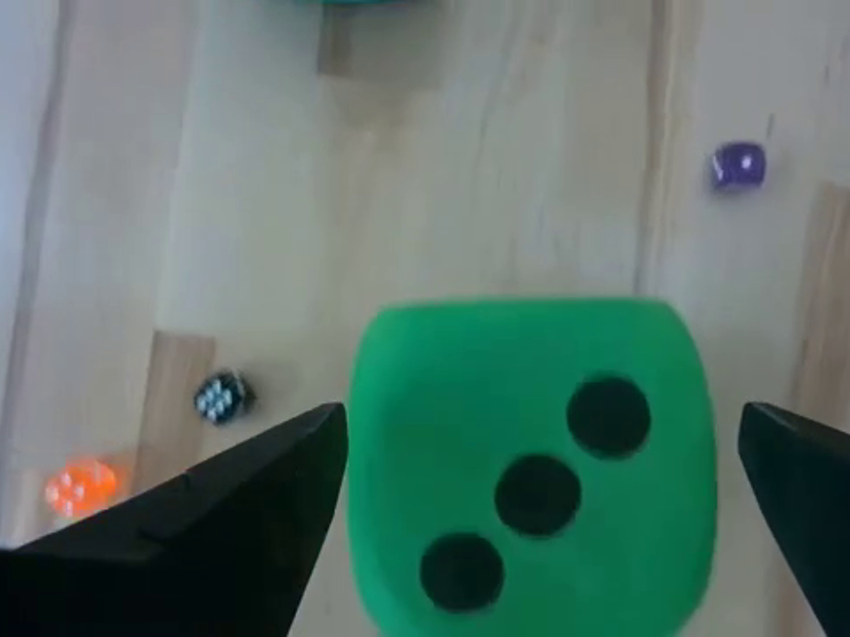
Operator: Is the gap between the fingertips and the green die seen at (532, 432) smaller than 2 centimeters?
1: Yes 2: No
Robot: 1
